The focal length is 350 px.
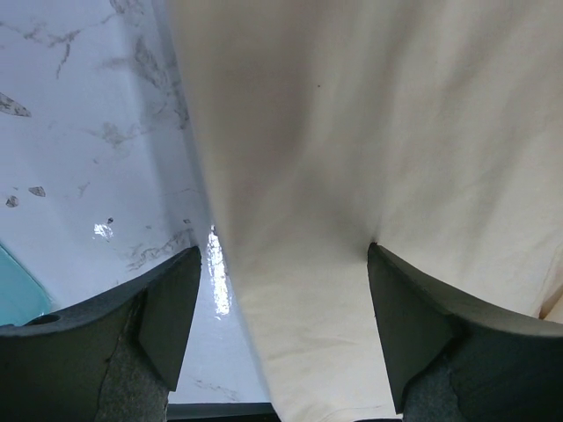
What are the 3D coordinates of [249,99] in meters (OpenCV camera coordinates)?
(-0.012, -0.037, 0.112)

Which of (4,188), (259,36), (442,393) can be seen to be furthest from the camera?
(4,188)

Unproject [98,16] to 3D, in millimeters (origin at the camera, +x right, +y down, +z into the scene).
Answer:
(-53, -55, 96)

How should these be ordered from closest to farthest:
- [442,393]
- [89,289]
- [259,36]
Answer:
[442,393], [259,36], [89,289]

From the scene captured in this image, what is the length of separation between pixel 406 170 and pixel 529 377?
0.09 m

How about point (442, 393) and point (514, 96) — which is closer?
point (442, 393)

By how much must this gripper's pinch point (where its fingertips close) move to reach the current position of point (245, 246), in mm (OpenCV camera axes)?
(-16, -4, 0)

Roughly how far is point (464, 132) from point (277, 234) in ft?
0.27

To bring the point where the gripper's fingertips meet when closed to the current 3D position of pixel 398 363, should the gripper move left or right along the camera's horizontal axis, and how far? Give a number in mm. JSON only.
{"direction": "right", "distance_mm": 37}

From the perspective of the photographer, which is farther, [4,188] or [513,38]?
[4,188]

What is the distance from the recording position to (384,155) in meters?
0.13

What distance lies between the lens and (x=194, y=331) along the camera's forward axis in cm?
18.9

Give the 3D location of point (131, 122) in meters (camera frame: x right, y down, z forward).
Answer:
(-0.052, -0.030, 0.115)

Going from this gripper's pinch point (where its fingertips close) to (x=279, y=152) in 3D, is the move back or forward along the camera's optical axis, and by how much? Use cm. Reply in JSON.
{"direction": "back", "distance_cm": 2.5}

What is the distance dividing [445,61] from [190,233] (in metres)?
0.11

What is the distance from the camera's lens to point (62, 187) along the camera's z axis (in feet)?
0.42

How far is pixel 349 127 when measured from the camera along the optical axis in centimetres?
11.9

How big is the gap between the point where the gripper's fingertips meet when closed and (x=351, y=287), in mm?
43

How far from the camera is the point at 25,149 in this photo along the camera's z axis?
0.391ft

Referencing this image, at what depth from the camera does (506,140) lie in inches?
4.89

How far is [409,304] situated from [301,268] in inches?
2.62

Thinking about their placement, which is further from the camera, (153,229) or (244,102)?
(153,229)

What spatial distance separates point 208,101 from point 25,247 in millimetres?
107

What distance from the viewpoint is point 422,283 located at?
9.9 centimetres

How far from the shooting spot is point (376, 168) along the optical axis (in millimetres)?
129

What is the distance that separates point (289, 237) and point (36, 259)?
0.11m

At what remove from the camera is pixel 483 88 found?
112mm
